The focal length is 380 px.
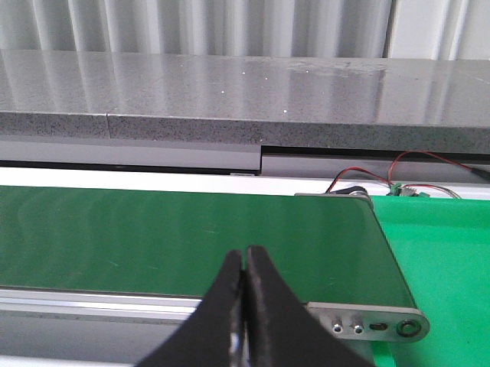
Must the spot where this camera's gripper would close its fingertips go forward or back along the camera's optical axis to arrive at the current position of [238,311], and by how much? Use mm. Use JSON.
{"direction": "back", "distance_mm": 36}

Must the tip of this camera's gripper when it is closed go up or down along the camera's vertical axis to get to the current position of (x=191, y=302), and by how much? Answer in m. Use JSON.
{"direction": "down", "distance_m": 0.057}

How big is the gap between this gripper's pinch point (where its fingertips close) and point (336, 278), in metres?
0.19

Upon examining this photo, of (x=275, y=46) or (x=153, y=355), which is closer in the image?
(x=153, y=355)

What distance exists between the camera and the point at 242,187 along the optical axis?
0.56m

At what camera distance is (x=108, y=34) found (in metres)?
1.05

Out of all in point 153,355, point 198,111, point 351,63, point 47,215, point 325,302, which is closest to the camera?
point 153,355

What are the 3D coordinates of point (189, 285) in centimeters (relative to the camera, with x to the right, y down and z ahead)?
(-3.8, 8.1, 27.6)

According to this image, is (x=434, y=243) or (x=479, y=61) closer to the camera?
(x=434, y=243)

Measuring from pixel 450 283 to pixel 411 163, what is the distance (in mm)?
237

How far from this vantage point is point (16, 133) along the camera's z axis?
579 millimetres

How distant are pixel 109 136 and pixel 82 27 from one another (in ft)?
2.11

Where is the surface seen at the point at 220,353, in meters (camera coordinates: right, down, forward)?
(-0.004, 0.030, 0.063)

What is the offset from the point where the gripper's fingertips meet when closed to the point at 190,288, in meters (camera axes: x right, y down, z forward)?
(-0.040, 0.050, 0.157)

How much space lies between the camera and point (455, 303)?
1.155 ft

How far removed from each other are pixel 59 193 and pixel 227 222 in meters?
0.18

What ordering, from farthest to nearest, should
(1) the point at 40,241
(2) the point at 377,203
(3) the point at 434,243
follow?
1. (2) the point at 377,203
2. (3) the point at 434,243
3. (1) the point at 40,241

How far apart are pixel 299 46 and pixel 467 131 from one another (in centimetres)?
59.8

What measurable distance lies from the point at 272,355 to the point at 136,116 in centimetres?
53.2

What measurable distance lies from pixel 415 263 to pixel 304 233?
0.499ft

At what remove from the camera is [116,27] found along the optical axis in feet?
3.37

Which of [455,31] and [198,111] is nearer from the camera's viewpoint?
[198,111]

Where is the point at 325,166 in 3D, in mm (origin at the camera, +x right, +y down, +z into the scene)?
(129, -13, 583)

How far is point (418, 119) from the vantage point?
556 mm

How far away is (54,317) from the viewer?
0.28 metres

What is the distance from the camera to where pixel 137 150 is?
0.60 metres

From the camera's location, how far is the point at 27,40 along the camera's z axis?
109.5 centimetres
